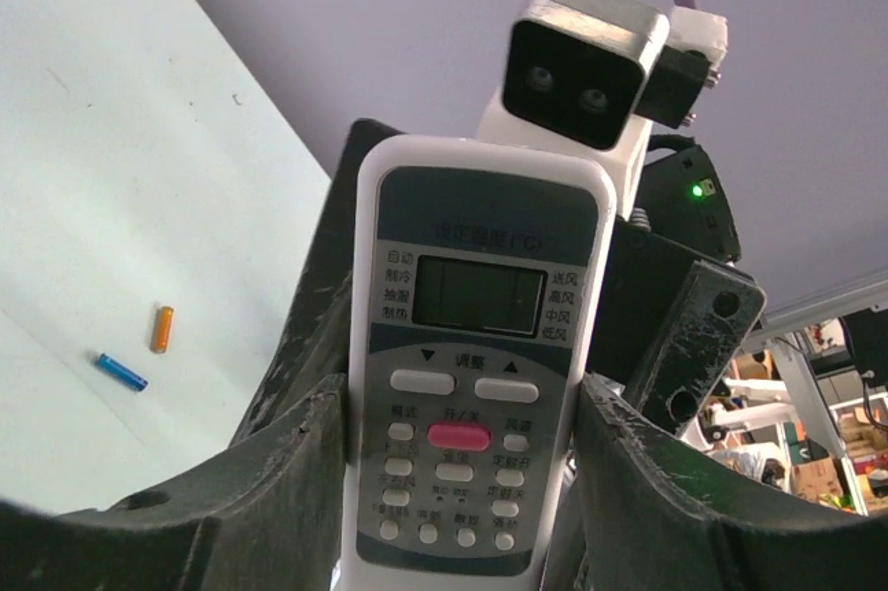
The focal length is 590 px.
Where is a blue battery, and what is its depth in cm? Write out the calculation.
Pixel: (106, 362)
Edges: (97, 357), (143, 387)
Span in pixels = sqrt((143 - 97)**2 + (387 - 357)**2) = 55 px
Actual span ~ 4.2 cm
Depth = focal length * actual span / span in pixels = 590 * 4.2 / 55 = 45.1 cm
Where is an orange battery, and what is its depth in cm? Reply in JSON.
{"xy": [162, 325], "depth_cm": 52.7}
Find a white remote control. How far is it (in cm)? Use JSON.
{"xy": [486, 215], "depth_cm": 12.4}
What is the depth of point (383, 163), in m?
0.121
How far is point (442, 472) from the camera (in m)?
0.141
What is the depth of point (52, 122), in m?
0.520
